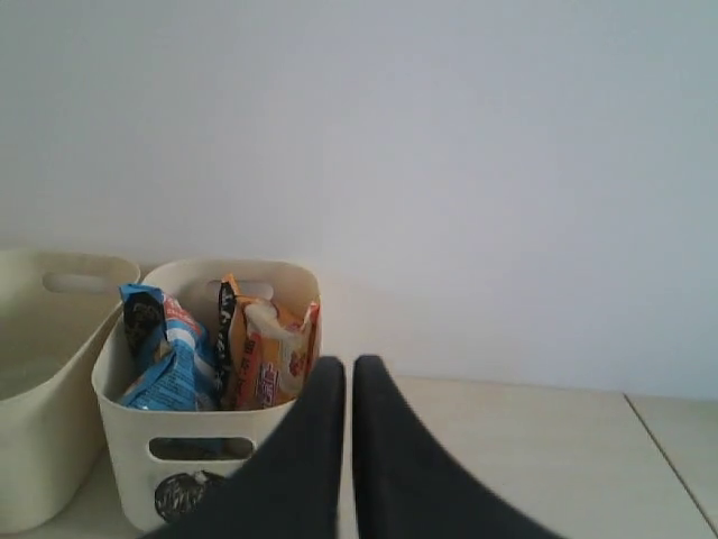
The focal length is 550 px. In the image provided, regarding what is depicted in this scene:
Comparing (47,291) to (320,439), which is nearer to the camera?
(320,439)

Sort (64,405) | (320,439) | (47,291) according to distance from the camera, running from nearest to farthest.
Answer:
(320,439), (64,405), (47,291)

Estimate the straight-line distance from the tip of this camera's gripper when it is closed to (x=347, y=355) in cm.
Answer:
56.5

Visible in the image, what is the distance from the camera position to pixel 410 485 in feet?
0.230

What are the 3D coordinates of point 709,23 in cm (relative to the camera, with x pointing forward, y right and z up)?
(50.2, 31.8, 20.2)

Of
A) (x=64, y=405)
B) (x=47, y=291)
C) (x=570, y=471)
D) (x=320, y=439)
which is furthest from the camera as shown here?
(x=47, y=291)

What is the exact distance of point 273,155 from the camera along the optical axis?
56.8 cm

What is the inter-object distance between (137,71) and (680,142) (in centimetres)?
53.4

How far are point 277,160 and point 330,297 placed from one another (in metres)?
0.171

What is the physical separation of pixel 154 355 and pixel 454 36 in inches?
15.45

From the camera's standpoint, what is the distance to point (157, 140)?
56.5cm

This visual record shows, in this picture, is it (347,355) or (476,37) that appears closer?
(476,37)

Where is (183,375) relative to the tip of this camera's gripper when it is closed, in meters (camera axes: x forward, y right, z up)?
(0.333, -0.141, -0.073)

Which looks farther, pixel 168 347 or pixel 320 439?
pixel 168 347

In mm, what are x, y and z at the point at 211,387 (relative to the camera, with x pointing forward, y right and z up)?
(543, -143, -138)

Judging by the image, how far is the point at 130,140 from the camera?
565mm

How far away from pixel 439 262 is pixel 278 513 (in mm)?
563

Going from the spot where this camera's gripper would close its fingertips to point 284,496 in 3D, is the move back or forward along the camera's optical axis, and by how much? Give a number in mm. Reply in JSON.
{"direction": "back", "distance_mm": 53}

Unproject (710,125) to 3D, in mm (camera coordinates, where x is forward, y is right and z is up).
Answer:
(545, 345, 119)

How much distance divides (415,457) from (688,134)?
23.04 inches

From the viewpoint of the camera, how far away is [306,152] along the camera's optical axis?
1.854 ft

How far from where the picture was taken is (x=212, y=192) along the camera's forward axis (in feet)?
1.931

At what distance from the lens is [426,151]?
22.09 inches

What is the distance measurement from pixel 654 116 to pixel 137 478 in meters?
0.562

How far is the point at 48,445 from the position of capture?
43.7 cm

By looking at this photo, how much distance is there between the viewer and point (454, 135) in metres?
0.553

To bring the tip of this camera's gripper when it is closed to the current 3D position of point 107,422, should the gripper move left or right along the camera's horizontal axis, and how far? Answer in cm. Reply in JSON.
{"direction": "left", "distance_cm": 18.5}
